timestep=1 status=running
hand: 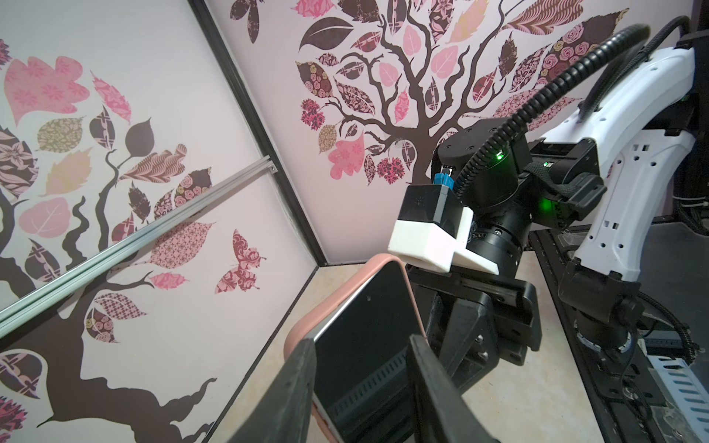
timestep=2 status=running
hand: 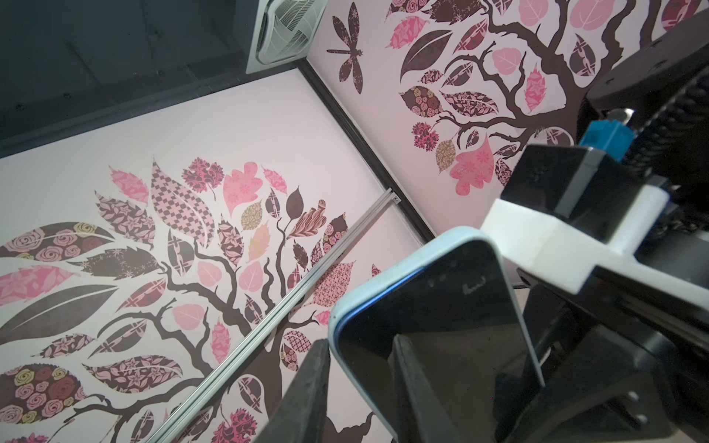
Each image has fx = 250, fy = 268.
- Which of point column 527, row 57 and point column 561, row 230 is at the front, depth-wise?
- point column 561, row 230
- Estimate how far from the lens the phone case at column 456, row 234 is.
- 95 millimeters
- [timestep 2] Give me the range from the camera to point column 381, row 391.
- 100 millimeters
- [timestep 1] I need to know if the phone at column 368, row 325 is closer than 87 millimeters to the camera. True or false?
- false
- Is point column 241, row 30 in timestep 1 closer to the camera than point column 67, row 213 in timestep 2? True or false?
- false
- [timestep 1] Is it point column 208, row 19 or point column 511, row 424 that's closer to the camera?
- point column 511, row 424
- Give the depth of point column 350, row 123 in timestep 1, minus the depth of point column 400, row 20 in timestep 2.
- 121 millimeters
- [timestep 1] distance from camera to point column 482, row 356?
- 186 millimeters
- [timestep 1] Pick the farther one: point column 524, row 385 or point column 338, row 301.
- point column 524, row 385
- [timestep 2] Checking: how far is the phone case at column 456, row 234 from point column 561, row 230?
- 34 millimeters
